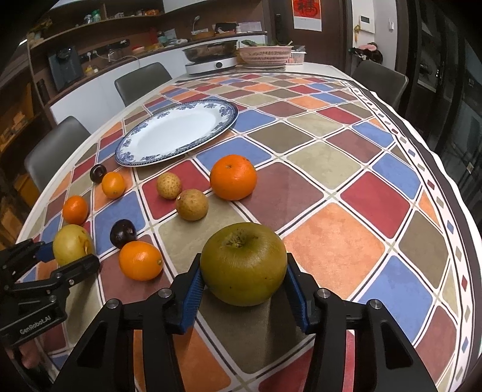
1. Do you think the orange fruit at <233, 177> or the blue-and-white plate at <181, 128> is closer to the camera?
The orange fruit.
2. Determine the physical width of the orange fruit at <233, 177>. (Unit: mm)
38 mm.
